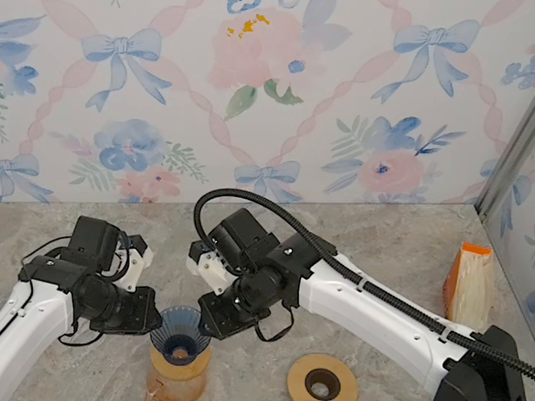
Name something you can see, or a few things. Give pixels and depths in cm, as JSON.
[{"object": "blue ribbed dripper", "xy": [179, 340], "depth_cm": 89.8}, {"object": "orange glass carafe", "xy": [170, 386], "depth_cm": 93.8}, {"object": "orange coffee filter pack", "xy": [469, 278], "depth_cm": 98.0}]
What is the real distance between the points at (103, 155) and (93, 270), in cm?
56.6
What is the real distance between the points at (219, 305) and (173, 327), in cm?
13.0
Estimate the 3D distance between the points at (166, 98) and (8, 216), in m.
0.449
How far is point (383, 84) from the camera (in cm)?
103.7
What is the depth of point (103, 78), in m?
1.018
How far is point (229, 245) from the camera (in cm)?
70.5
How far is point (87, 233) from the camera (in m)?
0.695
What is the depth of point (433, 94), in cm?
105.2
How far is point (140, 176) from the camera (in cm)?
120.8
